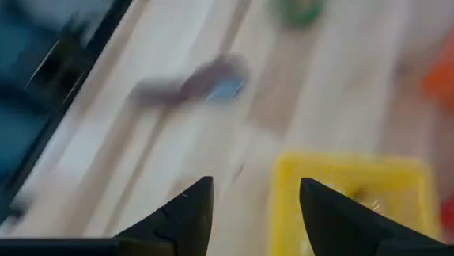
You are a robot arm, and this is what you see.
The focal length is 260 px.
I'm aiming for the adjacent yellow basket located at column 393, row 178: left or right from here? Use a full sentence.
To grasp the adjacent yellow basket located at column 393, row 178, the jaws have to slide right.

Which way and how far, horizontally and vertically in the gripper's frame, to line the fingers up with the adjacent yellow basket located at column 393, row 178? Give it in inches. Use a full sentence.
The in-plane displacement from the gripper axis to the adjacent yellow basket located at column 393, row 178 amounts to 4.8 inches to the right and 1.7 inches down.

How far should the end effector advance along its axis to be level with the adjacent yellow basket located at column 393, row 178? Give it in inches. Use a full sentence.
Moving straight along its axis, the tool tip reaches the level of the adjacent yellow basket located at column 393, row 178 after 3.5 inches.

